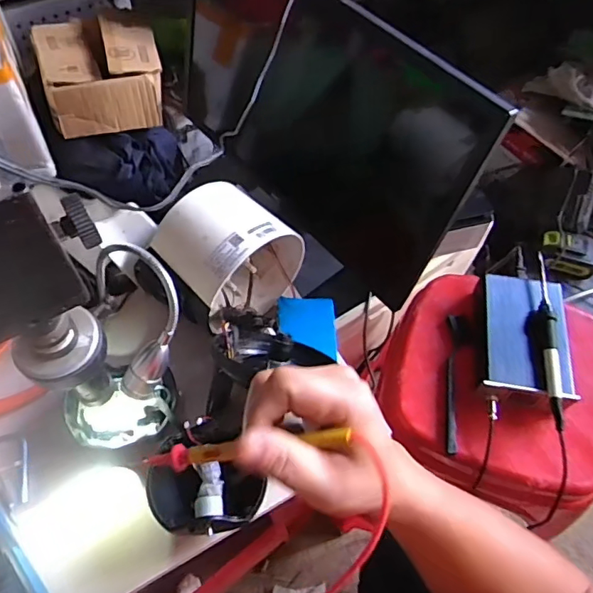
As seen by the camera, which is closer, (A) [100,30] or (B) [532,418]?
(B) [532,418]

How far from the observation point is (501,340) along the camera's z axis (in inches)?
23.11

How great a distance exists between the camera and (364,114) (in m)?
1.223

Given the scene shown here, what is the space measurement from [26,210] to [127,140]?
83.8cm

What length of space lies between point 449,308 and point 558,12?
1100 millimetres

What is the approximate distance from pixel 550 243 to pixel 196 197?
0.815 meters

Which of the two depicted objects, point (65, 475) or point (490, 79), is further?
point (490, 79)

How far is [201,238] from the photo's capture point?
0.497 metres

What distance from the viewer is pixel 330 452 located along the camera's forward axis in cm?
27.5

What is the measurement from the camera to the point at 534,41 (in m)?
1.439

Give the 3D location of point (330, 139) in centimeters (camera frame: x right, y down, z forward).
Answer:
(8.6, -39.2, 127.1)

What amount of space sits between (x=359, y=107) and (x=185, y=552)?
1.045 m

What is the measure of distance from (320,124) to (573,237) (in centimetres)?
64.2

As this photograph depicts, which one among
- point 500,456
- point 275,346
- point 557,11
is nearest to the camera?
point 275,346

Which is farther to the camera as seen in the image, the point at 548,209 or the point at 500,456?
the point at 548,209

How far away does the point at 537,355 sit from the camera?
1.877ft

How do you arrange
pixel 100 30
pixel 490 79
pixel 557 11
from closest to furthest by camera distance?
1. pixel 100 30
2. pixel 557 11
3. pixel 490 79

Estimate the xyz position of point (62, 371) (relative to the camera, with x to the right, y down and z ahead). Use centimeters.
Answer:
(-15.4, 4.9, 33.4)

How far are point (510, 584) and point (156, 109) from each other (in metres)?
0.918

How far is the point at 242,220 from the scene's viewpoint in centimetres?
51.5

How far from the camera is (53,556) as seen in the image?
0.470 m

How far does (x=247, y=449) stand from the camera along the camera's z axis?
252 millimetres

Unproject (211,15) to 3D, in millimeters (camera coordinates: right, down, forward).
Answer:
(-172, -569, 1030)
